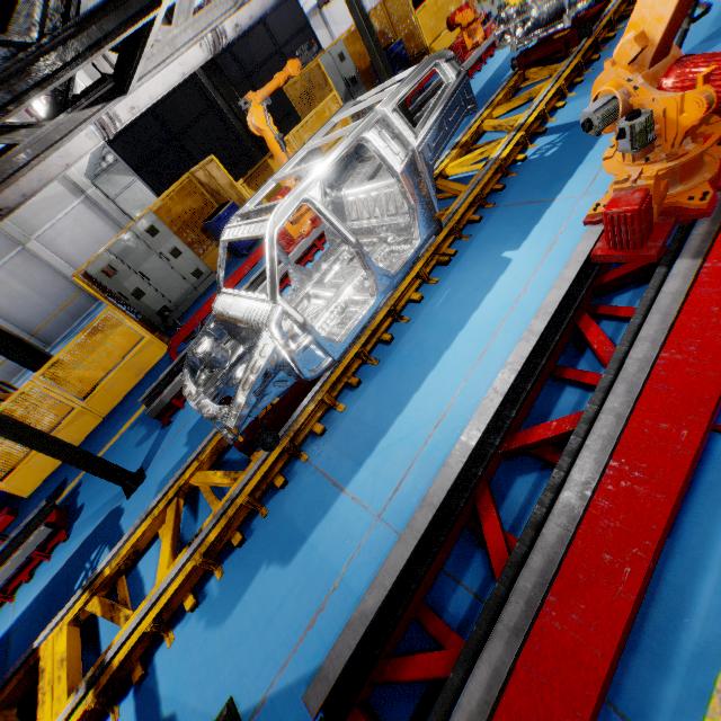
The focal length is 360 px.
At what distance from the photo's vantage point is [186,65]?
491 cm

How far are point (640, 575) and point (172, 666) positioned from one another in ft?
11.9

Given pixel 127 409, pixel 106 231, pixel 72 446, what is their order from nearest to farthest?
pixel 72 446 < pixel 127 409 < pixel 106 231

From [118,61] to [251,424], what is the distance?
4.21 m

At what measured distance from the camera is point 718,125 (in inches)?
98.0

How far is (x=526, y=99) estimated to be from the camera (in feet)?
20.1

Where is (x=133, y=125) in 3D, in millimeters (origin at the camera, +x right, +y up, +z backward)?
(-7822, 8094, -12422)

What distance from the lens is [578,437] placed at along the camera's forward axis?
2170 millimetres

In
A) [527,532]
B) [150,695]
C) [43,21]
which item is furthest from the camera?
[150,695]

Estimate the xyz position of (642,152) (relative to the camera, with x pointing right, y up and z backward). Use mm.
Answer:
(2058, 1516, -2629)

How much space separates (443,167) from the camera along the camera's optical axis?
5.93 metres

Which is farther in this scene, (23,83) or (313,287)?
(313,287)

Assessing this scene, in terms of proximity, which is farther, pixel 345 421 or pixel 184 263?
pixel 184 263

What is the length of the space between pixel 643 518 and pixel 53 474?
32.1 feet

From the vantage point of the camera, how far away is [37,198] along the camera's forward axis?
18250mm

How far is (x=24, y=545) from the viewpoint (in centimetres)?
521

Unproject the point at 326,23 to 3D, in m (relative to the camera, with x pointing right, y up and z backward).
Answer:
(-2.41, 23.69, -25.31)

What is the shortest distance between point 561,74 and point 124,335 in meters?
9.50

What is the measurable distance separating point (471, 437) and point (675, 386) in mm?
1121

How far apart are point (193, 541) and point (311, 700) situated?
210 cm

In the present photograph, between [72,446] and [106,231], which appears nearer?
[72,446]

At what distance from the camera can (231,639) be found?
293 cm

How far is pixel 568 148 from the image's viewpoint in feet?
15.4
